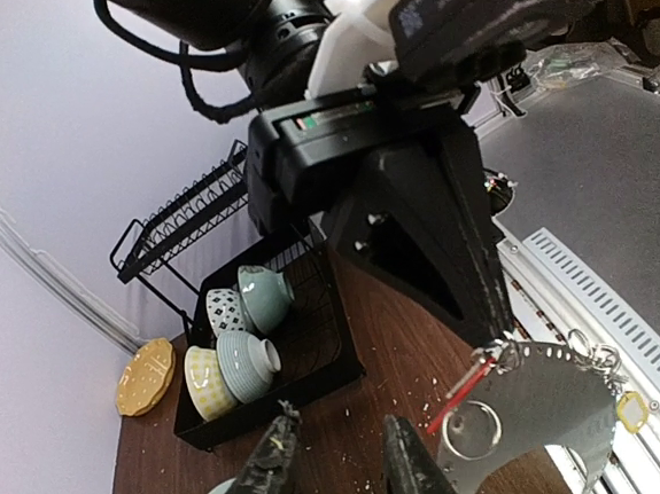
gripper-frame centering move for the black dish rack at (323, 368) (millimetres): left by 22; down by 235
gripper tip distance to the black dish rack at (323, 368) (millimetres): 352
